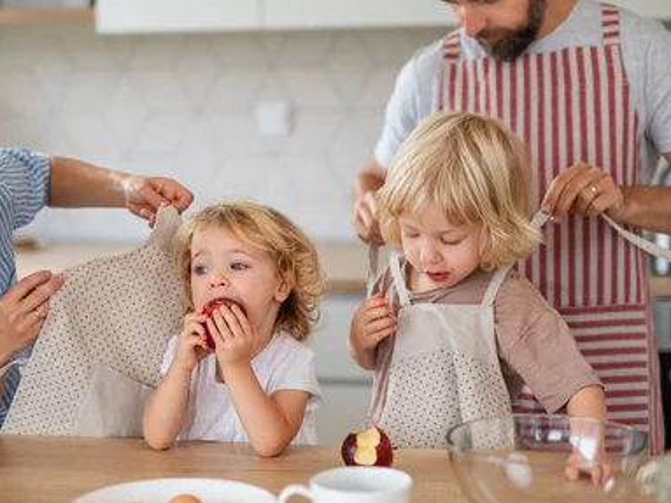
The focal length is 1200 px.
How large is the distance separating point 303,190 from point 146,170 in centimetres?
47

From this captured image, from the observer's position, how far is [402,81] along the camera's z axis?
7.04 ft

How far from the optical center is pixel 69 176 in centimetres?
201

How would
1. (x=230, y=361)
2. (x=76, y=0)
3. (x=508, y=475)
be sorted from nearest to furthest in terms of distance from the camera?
(x=508, y=475) → (x=230, y=361) → (x=76, y=0)

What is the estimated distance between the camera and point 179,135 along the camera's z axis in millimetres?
3489

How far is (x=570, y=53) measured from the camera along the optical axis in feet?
6.59

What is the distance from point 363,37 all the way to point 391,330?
179cm

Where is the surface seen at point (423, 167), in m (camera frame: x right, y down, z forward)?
(0.12, -0.12, 1.71)

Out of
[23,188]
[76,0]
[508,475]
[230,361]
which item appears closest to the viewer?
[508,475]

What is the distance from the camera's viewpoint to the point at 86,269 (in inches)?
67.6

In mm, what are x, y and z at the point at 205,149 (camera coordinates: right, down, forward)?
(-375, -294, 3480)

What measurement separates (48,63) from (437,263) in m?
2.13

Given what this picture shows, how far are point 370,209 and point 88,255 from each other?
1568 mm

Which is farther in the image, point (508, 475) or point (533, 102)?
point (533, 102)

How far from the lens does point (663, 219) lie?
1874mm

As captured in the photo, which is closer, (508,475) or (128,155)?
(508,475)

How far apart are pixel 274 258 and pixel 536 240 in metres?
0.38

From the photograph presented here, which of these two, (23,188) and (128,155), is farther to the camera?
(128,155)

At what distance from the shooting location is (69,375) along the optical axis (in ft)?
5.43

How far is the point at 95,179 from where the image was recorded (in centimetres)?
201

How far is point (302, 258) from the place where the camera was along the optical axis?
1730 millimetres

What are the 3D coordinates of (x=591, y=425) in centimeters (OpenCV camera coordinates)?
(26, 17, 121)

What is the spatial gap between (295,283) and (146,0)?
5.09 feet
